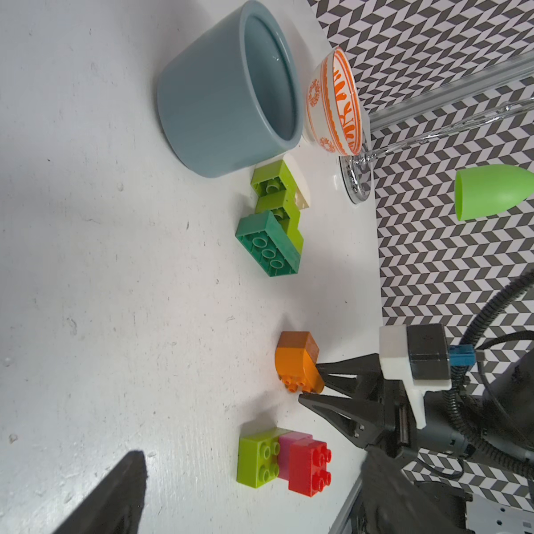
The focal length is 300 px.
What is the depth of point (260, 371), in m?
0.283
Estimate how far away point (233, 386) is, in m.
0.251
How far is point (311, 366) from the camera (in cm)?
30.6
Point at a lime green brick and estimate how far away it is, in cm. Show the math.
Location: (259, 447)
Endpoints: (238, 449), (277, 460)
Span in the image = √((277 - 238)² + (460 - 449)²) = 41 px
Actual span ≈ 3.5 cm
Depth = focal length · actual span / span in the image = 300 · 3.5 / 41 = 25.6 cm
